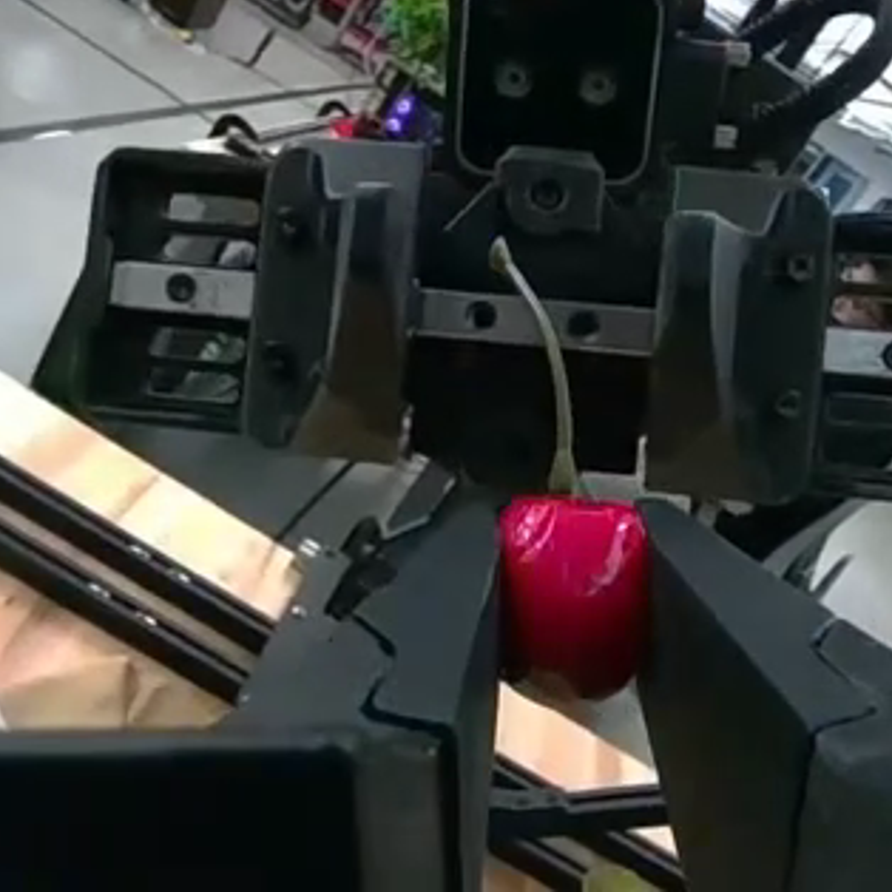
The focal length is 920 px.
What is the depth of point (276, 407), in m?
0.17
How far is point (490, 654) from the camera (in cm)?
7.9
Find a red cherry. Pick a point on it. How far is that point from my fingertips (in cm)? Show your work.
Where the fingertips would meet: pixel (579, 549), depth ≈ 11.0 cm
Red cherry: pixel (575, 541), depth ≈ 9.6 cm
Forward = object depth - fingertip depth = 9.6 - 11.0 = -1.4 cm
Right of the fingertips ≈ -0.2 cm
Down from the fingertips ≈ -0.3 cm
Distance = √(forward² + right² + down²) = √((-1.4)² + (-0.2)² + (-0.3)²) = 1.4 cm
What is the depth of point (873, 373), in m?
0.19
